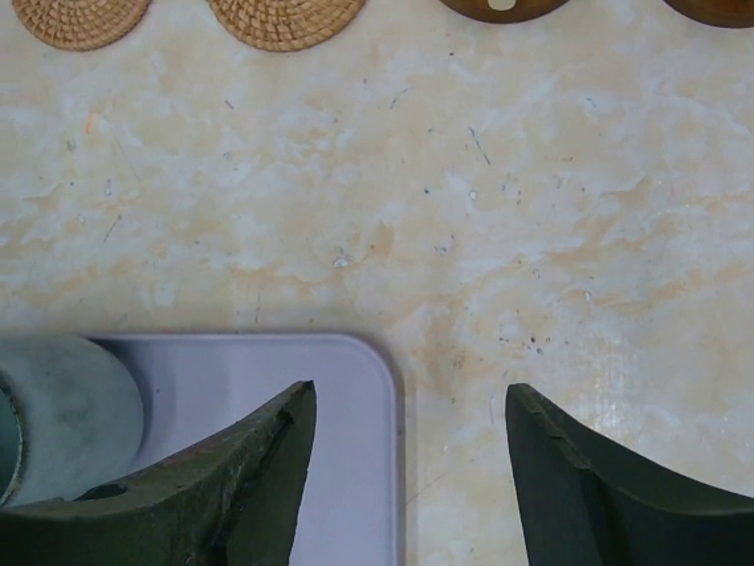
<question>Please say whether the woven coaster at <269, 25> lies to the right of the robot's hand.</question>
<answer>No</answer>
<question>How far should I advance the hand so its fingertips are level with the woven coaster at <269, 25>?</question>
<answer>~9.9in</answer>
